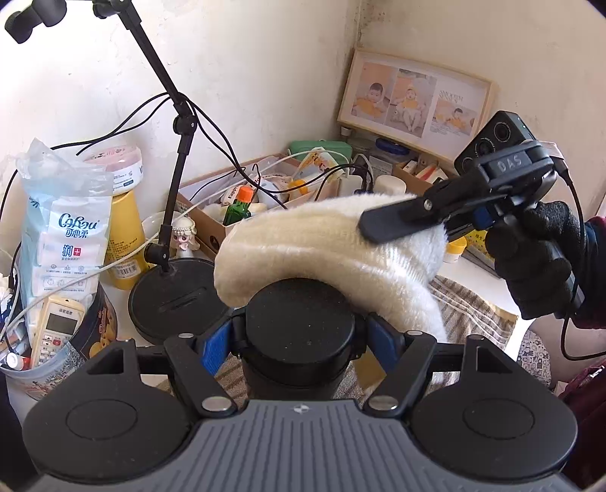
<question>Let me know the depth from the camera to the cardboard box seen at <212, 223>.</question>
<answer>40.6 centimetres</answer>
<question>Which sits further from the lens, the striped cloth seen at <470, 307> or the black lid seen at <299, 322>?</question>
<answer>the striped cloth</answer>
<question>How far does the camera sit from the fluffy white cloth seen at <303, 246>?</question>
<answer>14.3 centimetres</answer>
